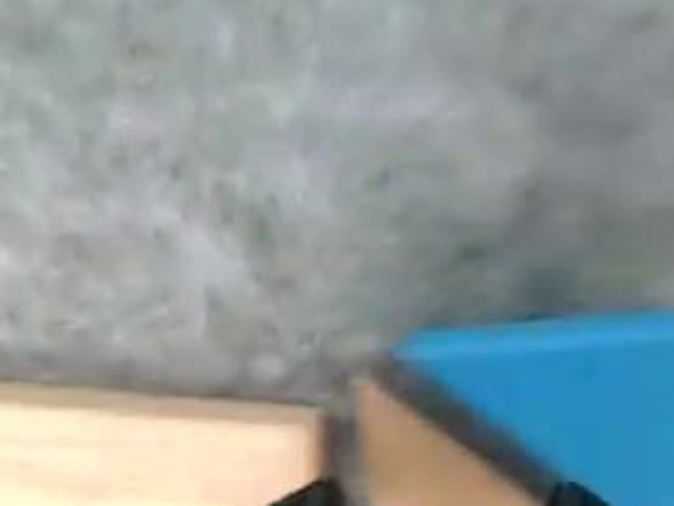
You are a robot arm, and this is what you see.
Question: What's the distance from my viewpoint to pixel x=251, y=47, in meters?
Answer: It's about 0.136 meters away.

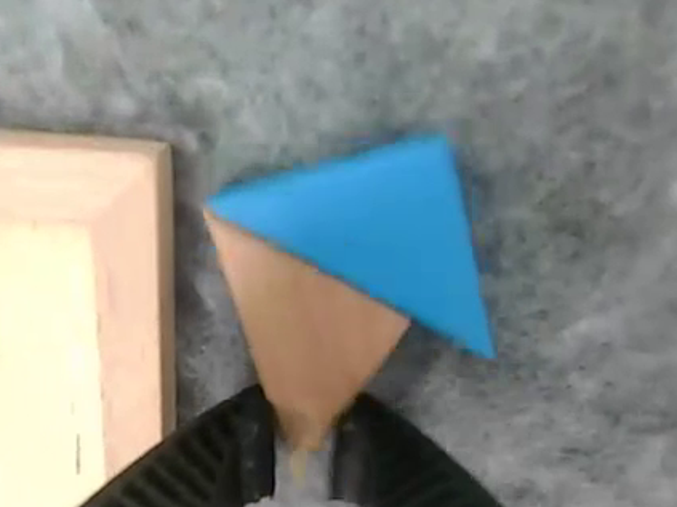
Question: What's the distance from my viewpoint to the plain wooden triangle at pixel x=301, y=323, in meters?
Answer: It's about 0.107 meters away.

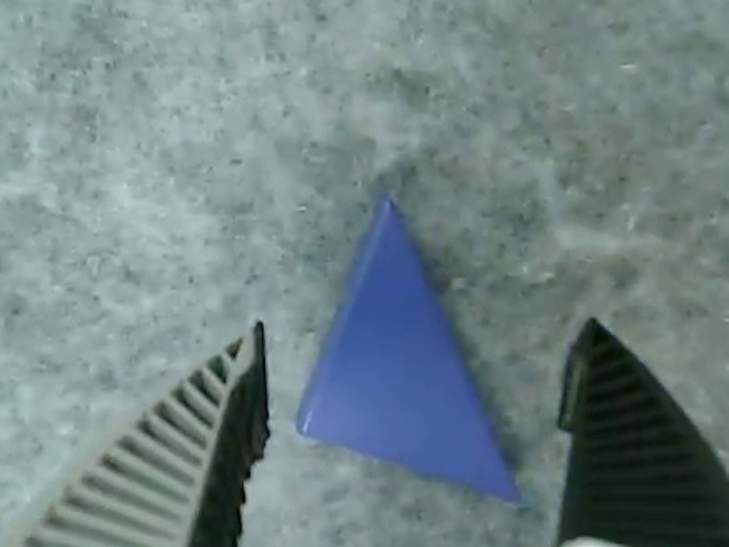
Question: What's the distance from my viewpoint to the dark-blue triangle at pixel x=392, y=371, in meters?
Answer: It's about 0.146 meters away.

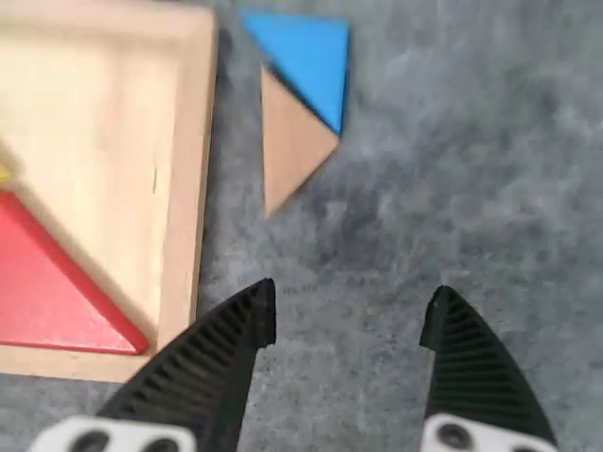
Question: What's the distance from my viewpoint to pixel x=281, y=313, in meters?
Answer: It's about 0.149 meters away.

